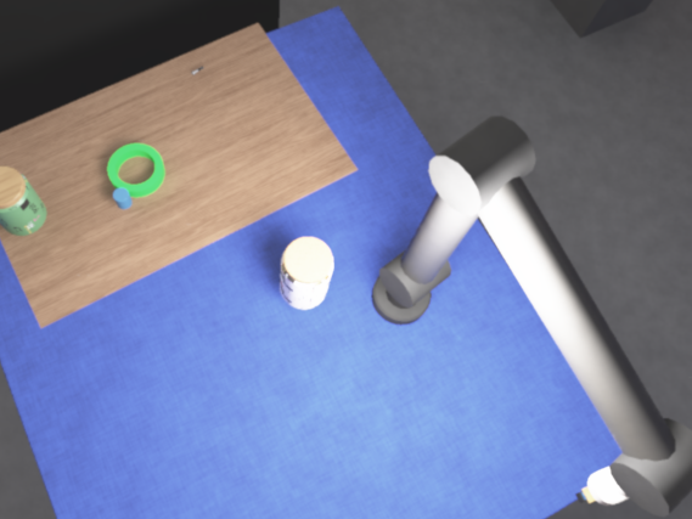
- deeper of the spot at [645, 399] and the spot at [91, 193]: The spot at [91, 193]
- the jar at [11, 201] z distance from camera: 109.5 cm
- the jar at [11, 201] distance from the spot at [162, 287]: 29.6 cm
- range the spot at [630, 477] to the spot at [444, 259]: 36.5 cm
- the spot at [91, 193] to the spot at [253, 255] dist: 33.8 cm
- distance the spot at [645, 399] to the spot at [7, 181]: 102.3 cm
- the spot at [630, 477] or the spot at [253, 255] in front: The spot at [630, 477]
